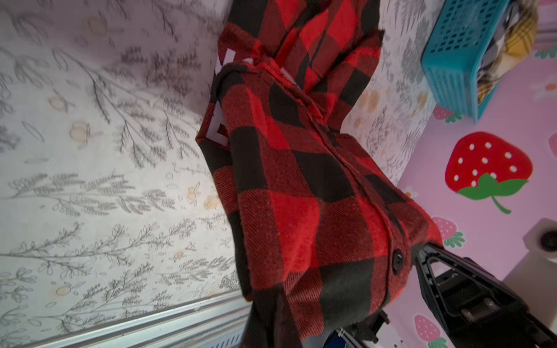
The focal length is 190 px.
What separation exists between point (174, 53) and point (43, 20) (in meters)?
0.071

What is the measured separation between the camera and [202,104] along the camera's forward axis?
185 mm

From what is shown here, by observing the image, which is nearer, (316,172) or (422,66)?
(316,172)

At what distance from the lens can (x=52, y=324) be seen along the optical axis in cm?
17.3

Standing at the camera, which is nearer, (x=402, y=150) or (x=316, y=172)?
(x=316, y=172)

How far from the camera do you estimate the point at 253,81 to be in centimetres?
16.8

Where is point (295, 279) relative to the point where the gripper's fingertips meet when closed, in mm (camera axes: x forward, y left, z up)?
(6, -12, 2)

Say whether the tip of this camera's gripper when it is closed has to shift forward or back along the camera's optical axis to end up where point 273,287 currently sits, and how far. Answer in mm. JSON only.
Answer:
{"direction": "back", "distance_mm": 18}

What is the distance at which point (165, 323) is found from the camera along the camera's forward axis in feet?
0.821

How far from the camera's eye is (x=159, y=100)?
0.163m

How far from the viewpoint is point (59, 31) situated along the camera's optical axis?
0.120 metres

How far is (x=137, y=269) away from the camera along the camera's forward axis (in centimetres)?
20.2

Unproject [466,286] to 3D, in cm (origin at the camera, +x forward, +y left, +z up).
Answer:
(18.3, -18.3, -9.6)

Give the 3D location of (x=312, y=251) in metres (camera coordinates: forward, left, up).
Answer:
(0.112, -0.023, -0.039)

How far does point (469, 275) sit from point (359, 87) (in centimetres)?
23.0

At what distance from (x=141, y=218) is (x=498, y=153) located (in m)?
0.813

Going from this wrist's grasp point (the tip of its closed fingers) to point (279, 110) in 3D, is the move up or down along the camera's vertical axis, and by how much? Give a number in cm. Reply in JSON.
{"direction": "up", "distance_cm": 10.8}

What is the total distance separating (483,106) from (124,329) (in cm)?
89.0

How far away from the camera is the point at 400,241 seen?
0.140 m

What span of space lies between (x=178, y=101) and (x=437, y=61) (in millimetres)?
503

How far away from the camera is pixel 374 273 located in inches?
4.86

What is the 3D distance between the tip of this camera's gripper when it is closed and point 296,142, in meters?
0.102

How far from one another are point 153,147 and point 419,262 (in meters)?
0.268

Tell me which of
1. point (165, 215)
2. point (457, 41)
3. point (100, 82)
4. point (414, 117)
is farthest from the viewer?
point (414, 117)

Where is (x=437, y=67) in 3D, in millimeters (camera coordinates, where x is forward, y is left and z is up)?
(400, -341, 213)

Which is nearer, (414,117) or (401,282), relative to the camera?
(401,282)

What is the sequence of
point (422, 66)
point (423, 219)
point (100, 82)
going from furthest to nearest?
point (422, 66)
point (423, 219)
point (100, 82)
